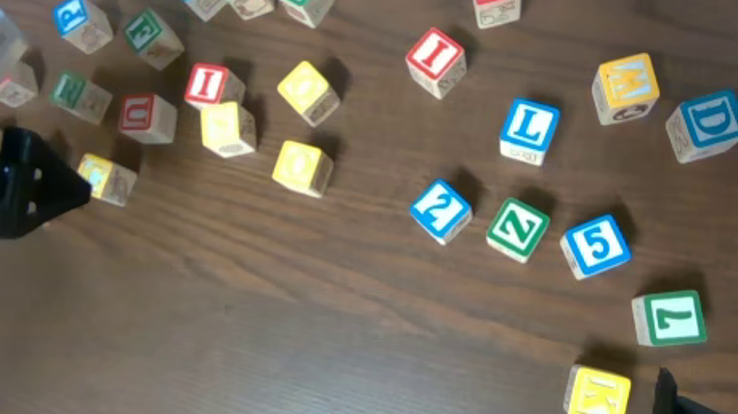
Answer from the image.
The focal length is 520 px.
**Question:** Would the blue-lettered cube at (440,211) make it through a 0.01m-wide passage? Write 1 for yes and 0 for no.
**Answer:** 0

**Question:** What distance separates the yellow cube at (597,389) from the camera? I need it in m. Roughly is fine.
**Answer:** 0.30

